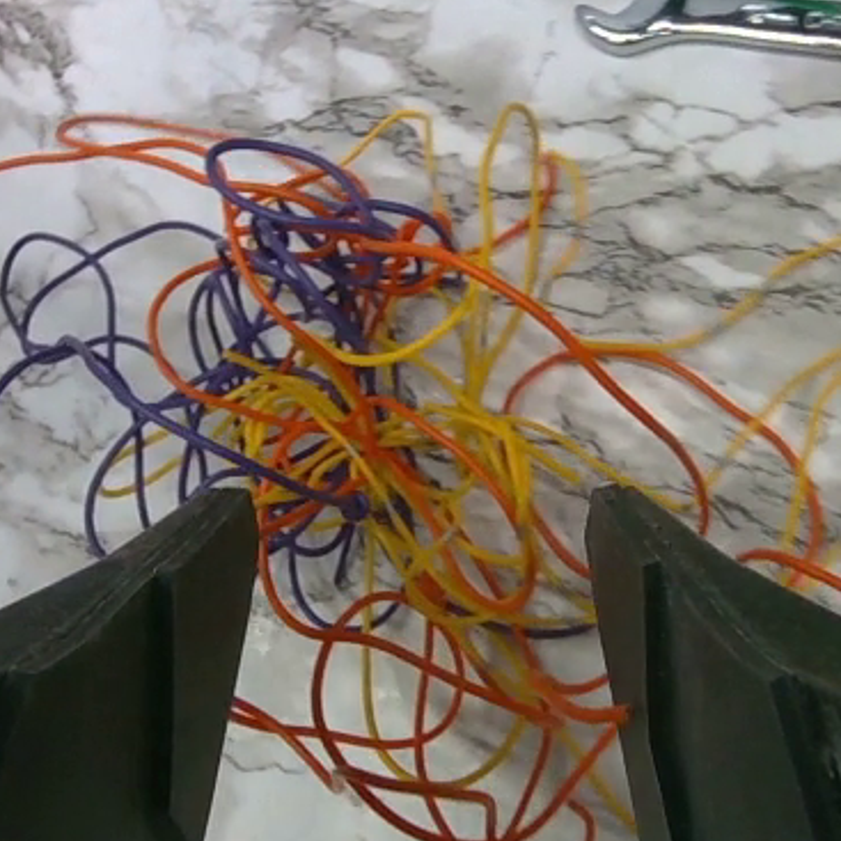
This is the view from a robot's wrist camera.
Which direction in the camera image, right or left, would you advise sending the gripper so it ends up farther from the small wrench @ column 677, row 8?
left
Should someone push the small wrench @ column 677, row 8 rightward, as the camera sees it, to bring it within the gripper's reach?
no
